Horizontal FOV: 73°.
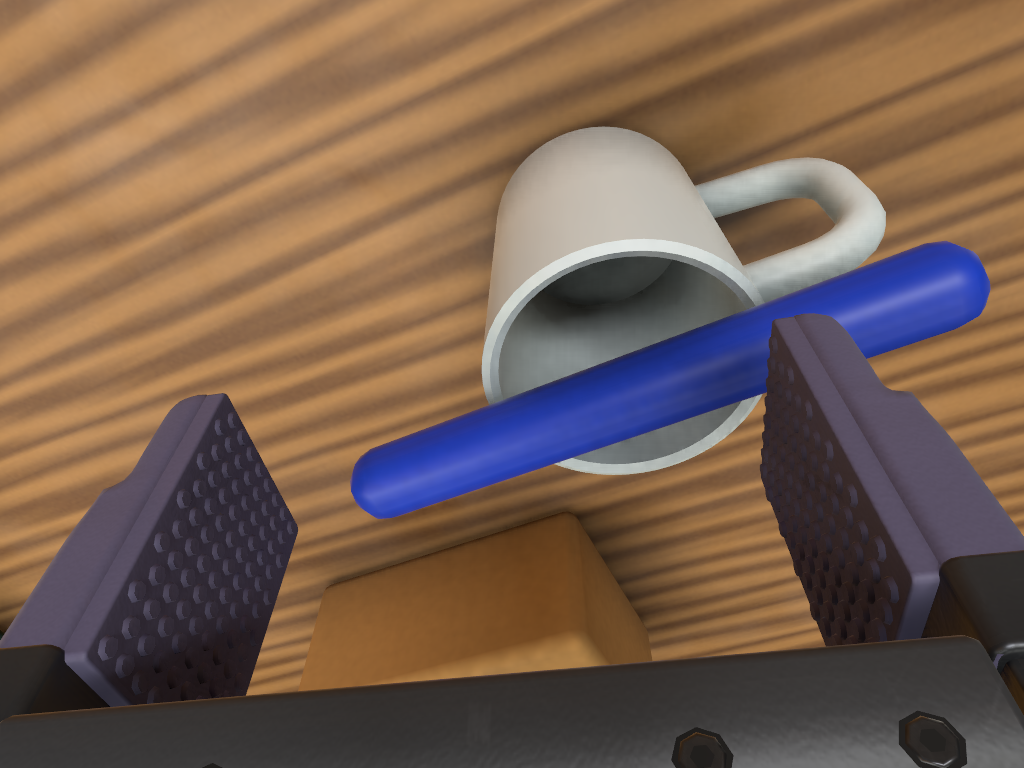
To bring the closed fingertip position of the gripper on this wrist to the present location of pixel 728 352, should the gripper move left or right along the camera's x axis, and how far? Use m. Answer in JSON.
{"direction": "right", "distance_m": 0.047}

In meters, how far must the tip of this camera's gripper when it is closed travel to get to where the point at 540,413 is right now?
0.028

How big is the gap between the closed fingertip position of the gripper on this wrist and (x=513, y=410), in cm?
3.1

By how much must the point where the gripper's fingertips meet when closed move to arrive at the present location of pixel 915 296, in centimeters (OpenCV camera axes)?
(8.0, -2.7, 0.5)

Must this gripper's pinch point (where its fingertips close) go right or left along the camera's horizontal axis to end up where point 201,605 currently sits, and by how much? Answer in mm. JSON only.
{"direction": "left", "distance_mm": 48}

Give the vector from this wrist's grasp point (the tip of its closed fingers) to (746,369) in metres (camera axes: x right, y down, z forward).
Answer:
(0.050, -0.013, 0.014)

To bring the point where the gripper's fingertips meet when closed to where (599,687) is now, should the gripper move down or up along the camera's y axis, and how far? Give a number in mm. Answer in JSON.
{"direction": "down", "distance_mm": 18}

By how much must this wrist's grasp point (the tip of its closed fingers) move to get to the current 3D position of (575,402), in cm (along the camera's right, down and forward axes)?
(1.5, -0.6, 2.4)

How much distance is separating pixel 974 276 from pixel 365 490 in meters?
0.138

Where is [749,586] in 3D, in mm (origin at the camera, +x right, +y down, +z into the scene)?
(122, 104, 358)

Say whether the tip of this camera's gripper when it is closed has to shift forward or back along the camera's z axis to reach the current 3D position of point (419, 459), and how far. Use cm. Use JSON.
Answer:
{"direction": "forward", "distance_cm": 3.5}

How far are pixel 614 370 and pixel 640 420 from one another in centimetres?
1.2

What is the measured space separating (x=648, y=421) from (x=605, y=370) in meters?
0.015

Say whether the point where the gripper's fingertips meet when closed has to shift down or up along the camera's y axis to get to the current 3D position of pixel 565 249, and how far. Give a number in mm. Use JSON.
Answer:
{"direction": "up", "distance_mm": 39}

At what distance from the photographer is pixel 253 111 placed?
0.213 metres

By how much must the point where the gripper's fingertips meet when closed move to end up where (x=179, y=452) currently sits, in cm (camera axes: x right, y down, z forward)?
(-5.3, 0.1, -1.9)

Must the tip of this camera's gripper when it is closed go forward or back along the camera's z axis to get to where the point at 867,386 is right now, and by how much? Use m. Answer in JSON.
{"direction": "back", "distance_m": 0.034}

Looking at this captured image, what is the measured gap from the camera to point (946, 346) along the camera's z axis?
0.266 meters

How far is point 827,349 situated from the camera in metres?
0.104

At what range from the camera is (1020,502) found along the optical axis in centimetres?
31.9
